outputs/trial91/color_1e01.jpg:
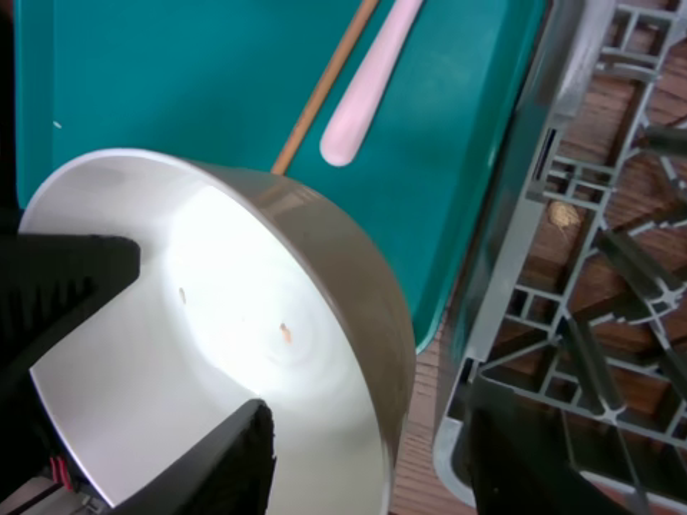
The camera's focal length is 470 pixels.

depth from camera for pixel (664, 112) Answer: The camera is 219 millimetres from pixel (664, 112).
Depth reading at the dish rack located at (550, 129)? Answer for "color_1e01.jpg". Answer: Somewhere near 150 millimetres.
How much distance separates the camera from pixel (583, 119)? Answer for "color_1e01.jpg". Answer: It's about 229 millimetres away.
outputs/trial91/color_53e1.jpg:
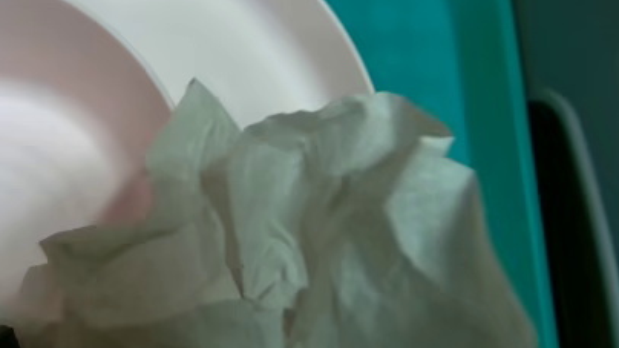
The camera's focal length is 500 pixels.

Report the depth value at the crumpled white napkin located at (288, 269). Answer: It's about 81 millimetres away.
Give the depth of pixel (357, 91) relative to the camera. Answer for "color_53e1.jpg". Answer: Estimated at 161 millimetres.
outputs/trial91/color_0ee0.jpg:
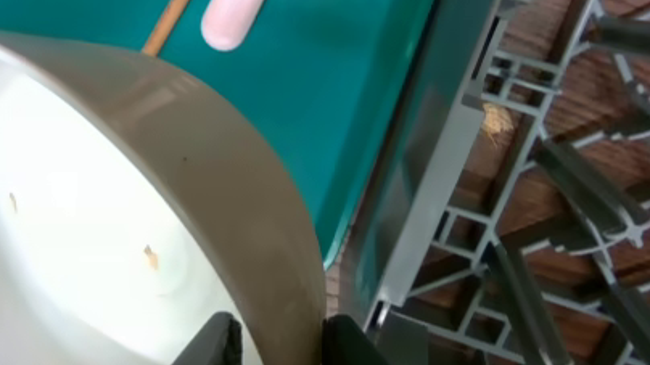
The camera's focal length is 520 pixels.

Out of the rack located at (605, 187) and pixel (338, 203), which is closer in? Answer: The rack located at (605, 187) is nearer.
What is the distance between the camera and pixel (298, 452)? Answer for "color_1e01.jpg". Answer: Depth: 155 millimetres.
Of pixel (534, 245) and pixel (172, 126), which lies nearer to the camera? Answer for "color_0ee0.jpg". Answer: Looks like pixel (172, 126).
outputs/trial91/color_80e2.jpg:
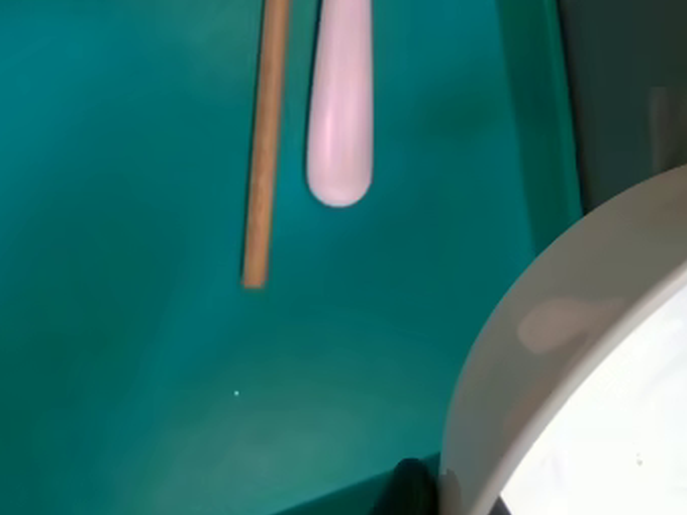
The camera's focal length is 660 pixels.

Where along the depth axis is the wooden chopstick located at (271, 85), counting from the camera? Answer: Roughly 212 millimetres.
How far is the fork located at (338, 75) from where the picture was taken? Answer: About 211 millimetres.
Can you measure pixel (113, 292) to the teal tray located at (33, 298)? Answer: Close to 23 millimetres.
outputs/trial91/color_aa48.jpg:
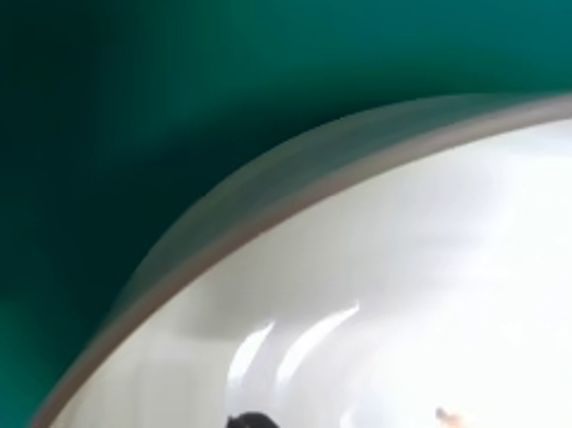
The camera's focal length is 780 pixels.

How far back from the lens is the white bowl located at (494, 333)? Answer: The camera is 124 millimetres from the white bowl located at (494, 333).
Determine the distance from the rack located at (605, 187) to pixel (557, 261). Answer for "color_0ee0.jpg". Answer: Around 91 millimetres.
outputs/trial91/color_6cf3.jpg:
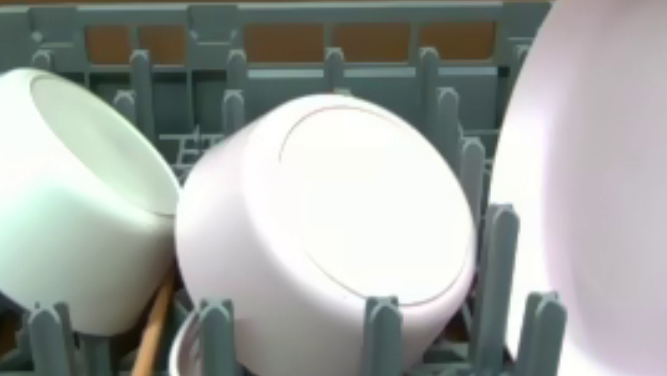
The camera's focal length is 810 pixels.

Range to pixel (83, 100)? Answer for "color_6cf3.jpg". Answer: Estimated at 339 millimetres.
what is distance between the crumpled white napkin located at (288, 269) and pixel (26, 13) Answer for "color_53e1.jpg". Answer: Just about 102 millimetres.
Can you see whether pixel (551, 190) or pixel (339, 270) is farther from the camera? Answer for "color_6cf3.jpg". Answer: Pixel (551, 190) is the farther one.
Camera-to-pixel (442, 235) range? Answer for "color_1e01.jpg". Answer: That's 269 millimetres.
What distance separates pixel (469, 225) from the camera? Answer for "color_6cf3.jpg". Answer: It's roughly 313 millimetres from the lens.
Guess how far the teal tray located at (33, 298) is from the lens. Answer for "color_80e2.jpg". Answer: Depth: 216 millimetres.
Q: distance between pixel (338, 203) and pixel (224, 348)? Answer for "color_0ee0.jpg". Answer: Best guess: 177 millimetres.
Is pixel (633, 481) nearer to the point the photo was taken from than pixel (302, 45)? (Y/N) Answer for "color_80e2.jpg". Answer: Y
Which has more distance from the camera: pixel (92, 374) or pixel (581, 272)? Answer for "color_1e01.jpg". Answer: I think pixel (581, 272).
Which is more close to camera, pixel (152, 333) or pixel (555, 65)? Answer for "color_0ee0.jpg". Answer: Pixel (152, 333) is closer.
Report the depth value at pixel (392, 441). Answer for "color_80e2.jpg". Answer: Somewhere near 251 millimetres.
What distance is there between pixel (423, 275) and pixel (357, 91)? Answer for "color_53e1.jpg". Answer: Roughly 96 millimetres in a straight line.
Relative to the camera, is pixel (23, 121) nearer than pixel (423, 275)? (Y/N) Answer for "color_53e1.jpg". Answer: N
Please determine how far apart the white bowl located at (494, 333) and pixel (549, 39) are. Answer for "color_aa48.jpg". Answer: It's about 43 millimetres.
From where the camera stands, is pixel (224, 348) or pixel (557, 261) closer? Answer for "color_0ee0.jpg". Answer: Pixel (224, 348) is closest.
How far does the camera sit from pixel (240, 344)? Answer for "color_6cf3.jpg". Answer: Estimated at 285 millimetres.
